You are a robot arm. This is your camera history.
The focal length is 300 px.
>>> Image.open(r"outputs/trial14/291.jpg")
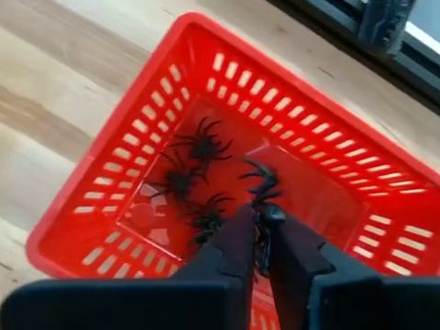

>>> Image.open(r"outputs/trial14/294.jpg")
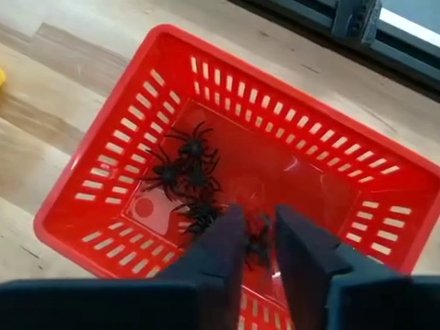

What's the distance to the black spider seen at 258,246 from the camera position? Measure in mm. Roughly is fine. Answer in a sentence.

From the lens, the black spider seen at 258,246 is about 180 mm away.

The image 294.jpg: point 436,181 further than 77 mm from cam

Yes

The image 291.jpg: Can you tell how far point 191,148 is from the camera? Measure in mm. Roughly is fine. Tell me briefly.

From the lens, point 191,148 is about 170 mm away.

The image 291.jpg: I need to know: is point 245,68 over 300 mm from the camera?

No

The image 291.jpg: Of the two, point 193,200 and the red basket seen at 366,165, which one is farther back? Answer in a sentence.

Depth comparison of point 193,200 and the red basket seen at 366,165: the farther is point 193,200.

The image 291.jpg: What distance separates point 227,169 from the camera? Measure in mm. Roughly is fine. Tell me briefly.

The depth of point 227,169 is 173 mm.

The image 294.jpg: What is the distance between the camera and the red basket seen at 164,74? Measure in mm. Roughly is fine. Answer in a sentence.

Relative to the camera, the red basket seen at 164,74 sits at a depth of 159 mm.

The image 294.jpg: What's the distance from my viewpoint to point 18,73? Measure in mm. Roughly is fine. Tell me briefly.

In camera coordinates, point 18,73 has a depth of 206 mm.

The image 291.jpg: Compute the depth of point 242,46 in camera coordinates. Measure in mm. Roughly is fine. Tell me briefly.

The depth of point 242,46 is 120 mm.

